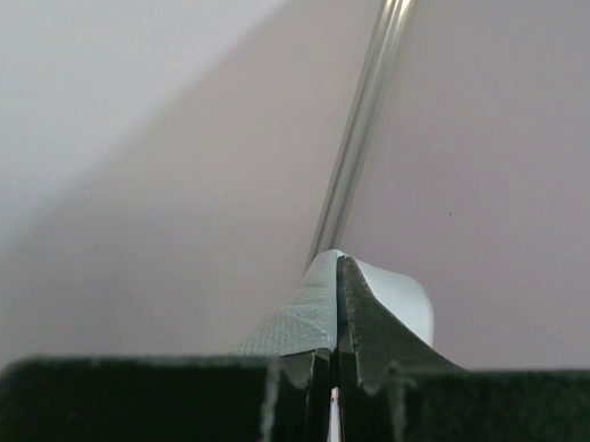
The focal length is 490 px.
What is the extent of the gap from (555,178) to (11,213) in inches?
21.92

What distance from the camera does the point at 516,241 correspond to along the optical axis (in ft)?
1.647

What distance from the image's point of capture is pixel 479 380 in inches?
1.22

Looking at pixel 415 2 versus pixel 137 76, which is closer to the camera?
pixel 137 76

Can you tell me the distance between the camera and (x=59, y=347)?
0.635 metres

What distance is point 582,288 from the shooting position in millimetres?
448

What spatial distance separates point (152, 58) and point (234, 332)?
1.405 feet

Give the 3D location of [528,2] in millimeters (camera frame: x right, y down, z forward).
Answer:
(242, -226, 478)

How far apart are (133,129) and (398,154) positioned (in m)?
0.326

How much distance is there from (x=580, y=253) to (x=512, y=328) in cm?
11.2

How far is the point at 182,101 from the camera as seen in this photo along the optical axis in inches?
22.06

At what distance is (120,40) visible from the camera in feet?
1.648

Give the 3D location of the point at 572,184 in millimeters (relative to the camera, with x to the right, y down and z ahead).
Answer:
(271, -36, 451)

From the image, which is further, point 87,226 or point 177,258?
point 177,258

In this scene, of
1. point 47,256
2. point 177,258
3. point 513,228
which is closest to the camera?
point 513,228

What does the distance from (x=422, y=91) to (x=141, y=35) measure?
1.081 feet

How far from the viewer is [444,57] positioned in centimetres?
56.7

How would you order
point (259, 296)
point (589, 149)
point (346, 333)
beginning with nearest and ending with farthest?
1. point (346, 333)
2. point (589, 149)
3. point (259, 296)

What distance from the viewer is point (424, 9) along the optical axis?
58.8 cm

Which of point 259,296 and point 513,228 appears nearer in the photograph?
point 513,228

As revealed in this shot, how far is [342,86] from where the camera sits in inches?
25.72

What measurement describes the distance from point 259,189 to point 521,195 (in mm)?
335

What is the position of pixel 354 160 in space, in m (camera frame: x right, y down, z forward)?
(0.086, -0.087, 0.695)
